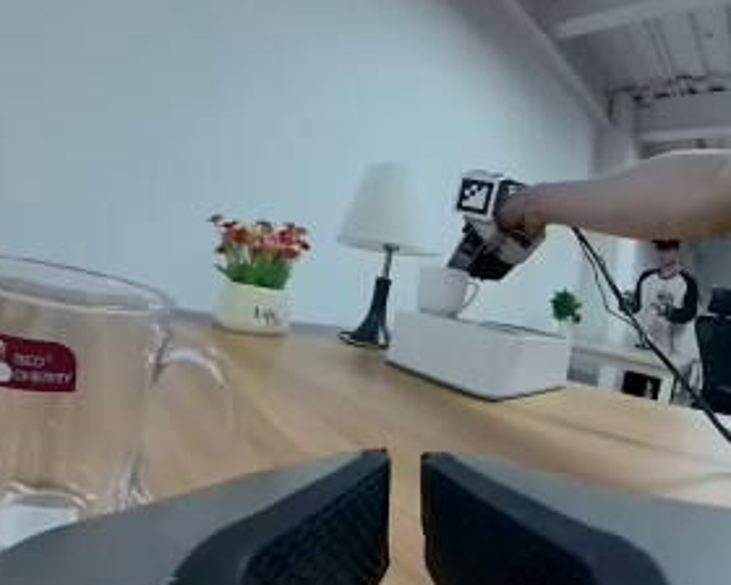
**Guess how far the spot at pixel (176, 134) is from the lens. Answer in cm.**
106.0 centimeters

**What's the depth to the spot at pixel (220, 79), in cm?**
109.5 centimeters

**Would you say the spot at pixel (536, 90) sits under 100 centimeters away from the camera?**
No

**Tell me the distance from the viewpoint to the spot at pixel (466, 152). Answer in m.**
1.806 meters

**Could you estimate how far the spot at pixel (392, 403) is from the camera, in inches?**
16.0 inches

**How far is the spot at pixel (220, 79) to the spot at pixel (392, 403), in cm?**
115.1 centimeters

